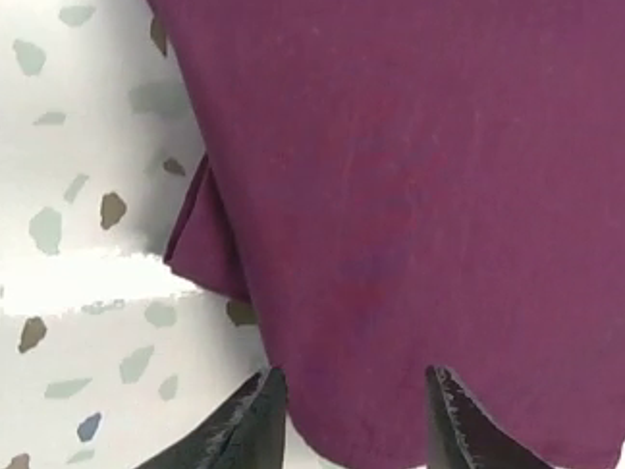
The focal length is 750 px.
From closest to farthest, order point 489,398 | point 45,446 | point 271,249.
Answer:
point 271,249
point 45,446
point 489,398

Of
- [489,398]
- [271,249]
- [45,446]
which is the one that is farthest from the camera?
[489,398]

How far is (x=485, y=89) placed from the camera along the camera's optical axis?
10.05 inches

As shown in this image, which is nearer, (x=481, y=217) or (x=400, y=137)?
(x=400, y=137)

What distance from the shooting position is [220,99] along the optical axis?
0.23 meters

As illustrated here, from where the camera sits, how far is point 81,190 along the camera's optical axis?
0.26 meters

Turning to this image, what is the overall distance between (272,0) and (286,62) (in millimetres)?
18

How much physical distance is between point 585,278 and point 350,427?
0.12m

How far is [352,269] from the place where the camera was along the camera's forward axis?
0.843 feet

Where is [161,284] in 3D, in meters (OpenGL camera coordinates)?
(-0.053, -0.018, -0.275)

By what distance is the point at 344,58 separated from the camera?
23.3cm

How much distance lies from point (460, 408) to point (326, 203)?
0.448ft

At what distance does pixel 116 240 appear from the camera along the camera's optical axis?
266 millimetres

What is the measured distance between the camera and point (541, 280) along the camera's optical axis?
11.43 inches

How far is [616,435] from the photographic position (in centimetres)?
39.4

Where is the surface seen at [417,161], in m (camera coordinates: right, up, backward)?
(0.036, 0.025, -0.253)

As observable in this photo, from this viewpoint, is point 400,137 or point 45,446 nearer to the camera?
point 400,137

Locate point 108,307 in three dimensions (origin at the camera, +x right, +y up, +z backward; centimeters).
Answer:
(-7.0, -2.6, -26.9)

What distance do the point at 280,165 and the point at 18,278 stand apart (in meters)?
0.09

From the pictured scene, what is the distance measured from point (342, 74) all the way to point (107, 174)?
0.285 feet

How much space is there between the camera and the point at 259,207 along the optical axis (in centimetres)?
23.9

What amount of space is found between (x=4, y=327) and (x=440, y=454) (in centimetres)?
19.7
